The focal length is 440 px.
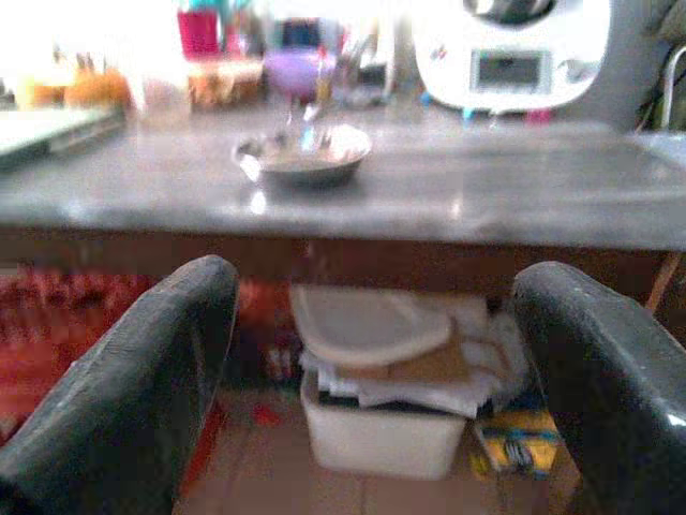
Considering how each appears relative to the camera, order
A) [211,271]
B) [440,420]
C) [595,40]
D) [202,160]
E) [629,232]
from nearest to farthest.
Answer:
[211,271], [629,232], [202,160], [595,40], [440,420]

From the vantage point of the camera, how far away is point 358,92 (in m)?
0.734

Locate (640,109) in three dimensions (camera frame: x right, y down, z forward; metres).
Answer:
(0.591, -0.281, 0.866)

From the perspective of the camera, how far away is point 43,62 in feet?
2.453

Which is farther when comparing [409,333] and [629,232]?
[409,333]

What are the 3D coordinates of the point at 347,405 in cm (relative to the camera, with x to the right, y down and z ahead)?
(0.7, 28.2, 79.7)

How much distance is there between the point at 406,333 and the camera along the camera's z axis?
841mm

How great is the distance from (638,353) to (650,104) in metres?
0.993

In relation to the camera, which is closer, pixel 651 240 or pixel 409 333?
pixel 651 240

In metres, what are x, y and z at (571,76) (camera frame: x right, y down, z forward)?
(0.337, -0.258, 0.642)

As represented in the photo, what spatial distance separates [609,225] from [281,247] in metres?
0.264

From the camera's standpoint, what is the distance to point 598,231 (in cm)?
33.5

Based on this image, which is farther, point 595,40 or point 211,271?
point 595,40

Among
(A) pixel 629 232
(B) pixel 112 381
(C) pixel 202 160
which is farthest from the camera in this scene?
(C) pixel 202 160

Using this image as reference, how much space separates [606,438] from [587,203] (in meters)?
0.350

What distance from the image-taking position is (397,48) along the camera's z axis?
34.38 inches

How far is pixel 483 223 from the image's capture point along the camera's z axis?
343 millimetres

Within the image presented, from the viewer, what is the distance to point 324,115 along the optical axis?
63.5cm

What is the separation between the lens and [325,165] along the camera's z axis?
40.0 cm

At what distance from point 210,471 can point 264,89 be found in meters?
0.764

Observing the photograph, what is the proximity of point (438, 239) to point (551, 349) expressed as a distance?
0.280 meters

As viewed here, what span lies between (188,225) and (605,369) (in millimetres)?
359

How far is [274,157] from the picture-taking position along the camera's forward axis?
0.441 m
